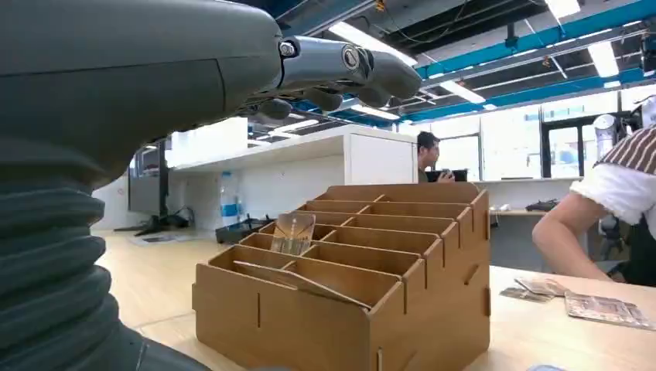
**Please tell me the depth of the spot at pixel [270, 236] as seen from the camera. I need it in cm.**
Approx. 33cm

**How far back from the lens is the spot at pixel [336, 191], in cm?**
Approx. 40cm

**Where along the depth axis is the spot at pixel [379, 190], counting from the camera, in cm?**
Approx. 36cm

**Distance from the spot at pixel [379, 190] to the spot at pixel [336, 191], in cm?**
Approx. 6cm

